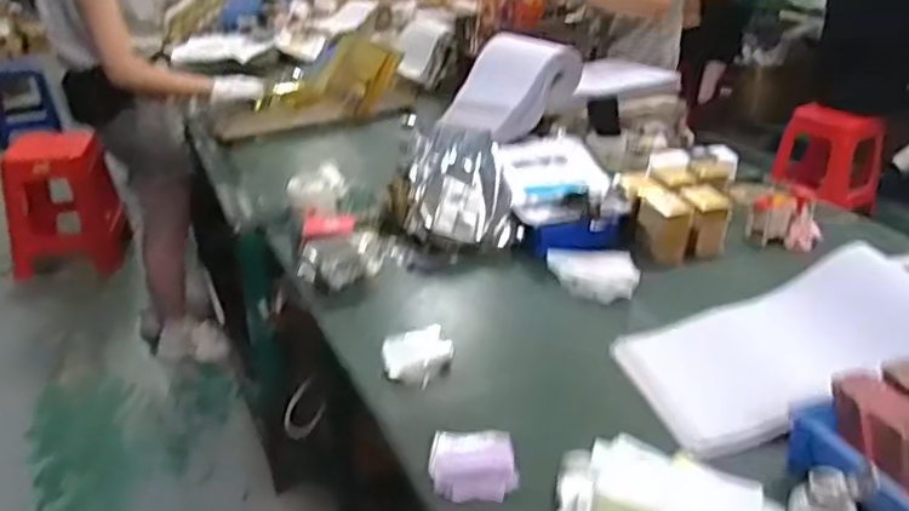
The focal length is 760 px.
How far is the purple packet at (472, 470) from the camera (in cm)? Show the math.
Opposite edges: (427, 469), (517, 470)
Actual size ≈ 11.5 cm
Apparent size = √((517 − 427)² + (470 − 469)²) = 90 px
Distance = focal length × actual size / apparent size = 760 × 11.5 / 90 = 97.1 cm
